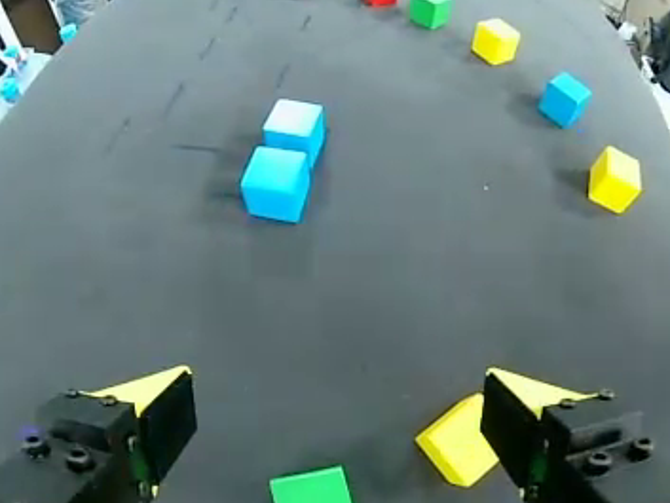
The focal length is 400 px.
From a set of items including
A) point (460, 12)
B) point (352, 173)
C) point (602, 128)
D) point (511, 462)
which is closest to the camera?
point (511, 462)

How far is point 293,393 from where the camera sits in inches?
7.38

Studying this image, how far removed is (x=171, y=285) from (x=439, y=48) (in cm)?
29.9

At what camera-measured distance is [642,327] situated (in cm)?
19.7

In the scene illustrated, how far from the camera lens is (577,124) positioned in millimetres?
280

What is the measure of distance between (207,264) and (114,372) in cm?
8.3

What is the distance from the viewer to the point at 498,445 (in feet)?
0.290

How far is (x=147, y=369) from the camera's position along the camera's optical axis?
19.0cm

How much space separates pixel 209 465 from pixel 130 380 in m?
0.063

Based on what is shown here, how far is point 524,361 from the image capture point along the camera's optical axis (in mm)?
192

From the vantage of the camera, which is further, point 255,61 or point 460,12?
point 460,12

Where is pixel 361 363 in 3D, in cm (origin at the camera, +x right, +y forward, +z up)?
(1.3, 19.5, -5.6)

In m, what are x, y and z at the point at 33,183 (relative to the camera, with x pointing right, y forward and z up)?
(-0.244, 0.252, 0.051)

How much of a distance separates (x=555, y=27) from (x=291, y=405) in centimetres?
47.0

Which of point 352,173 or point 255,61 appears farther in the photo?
point 255,61

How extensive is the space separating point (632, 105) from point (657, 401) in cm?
29.0

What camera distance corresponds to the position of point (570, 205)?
0.789 ft

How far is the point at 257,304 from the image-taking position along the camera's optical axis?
0.210 m

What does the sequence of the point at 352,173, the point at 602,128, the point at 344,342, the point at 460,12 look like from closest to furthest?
the point at 344,342
the point at 352,173
the point at 602,128
the point at 460,12

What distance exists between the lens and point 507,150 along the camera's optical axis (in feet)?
0.861

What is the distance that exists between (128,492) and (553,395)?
97mm

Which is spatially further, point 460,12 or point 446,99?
point 460,12

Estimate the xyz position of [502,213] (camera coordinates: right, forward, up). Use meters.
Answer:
(0.106, 0.237, 0.023)
